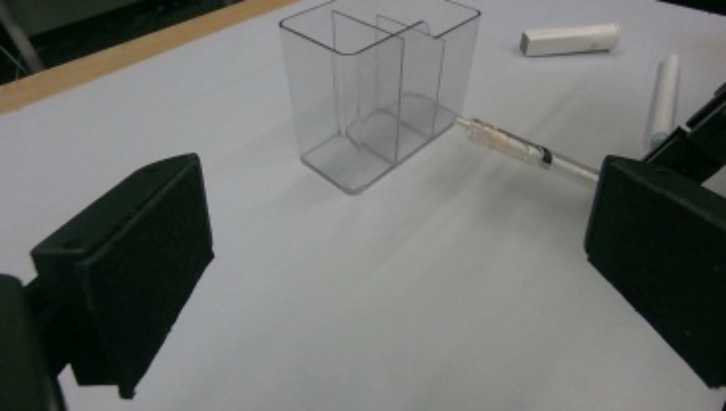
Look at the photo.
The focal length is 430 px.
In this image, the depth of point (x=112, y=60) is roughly 46.0 centimetres.
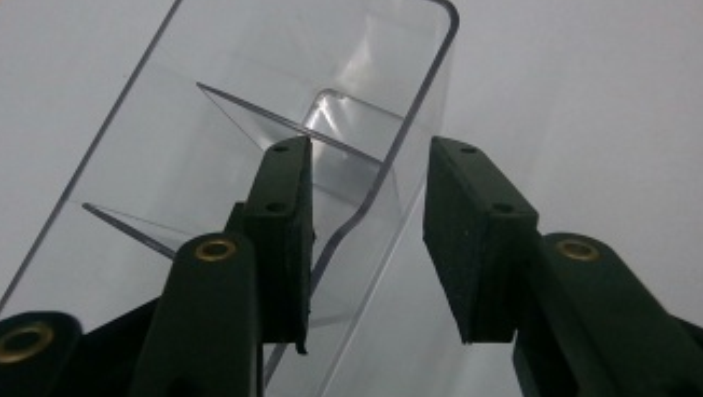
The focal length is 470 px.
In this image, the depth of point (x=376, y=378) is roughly 18.2 centimetres.
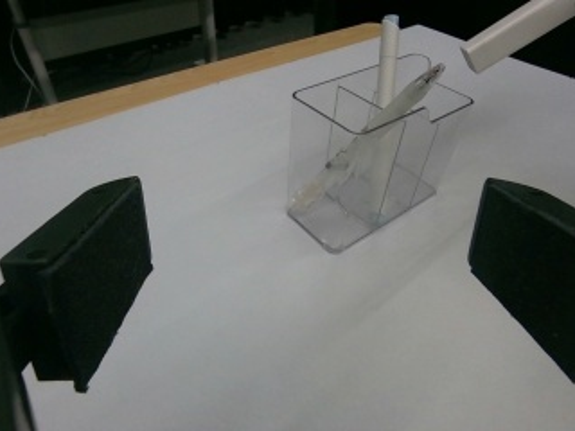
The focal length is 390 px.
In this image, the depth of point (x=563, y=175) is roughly 37.0 centimetres.
